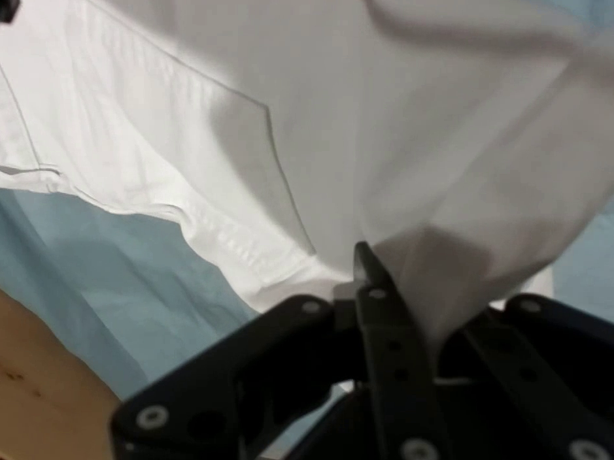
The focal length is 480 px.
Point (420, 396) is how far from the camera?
0.082 m
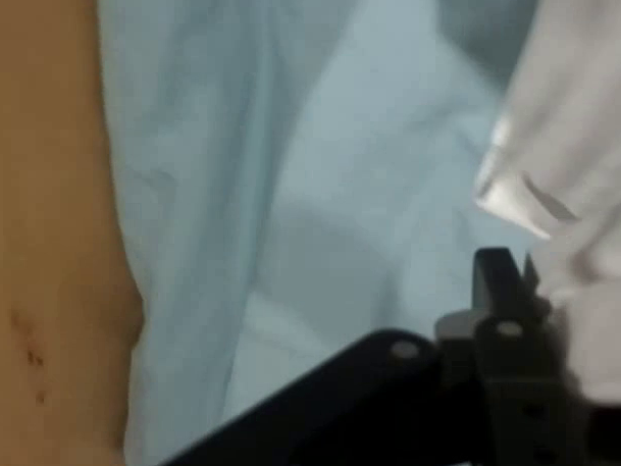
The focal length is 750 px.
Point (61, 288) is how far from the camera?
0.467 m
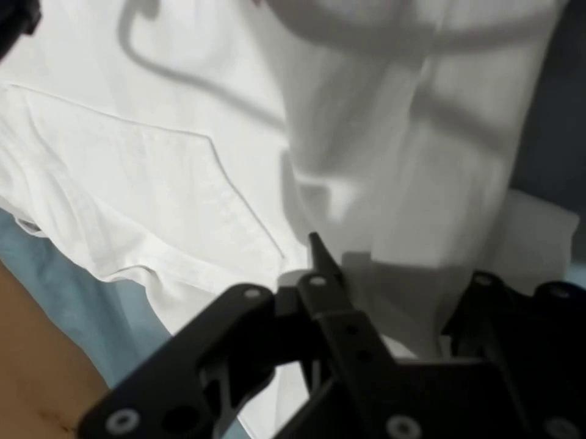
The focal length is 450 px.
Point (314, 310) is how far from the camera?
0.110 m
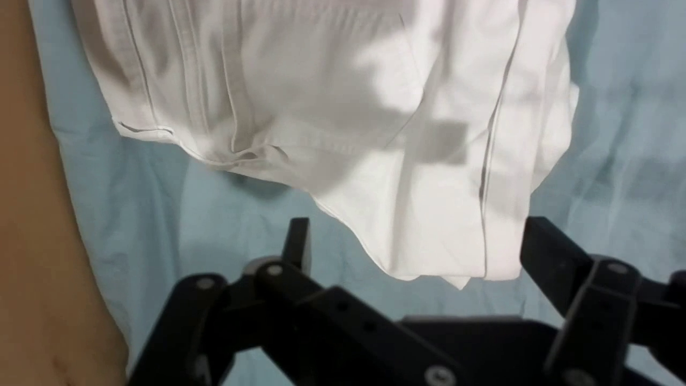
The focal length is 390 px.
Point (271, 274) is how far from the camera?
0.112 m
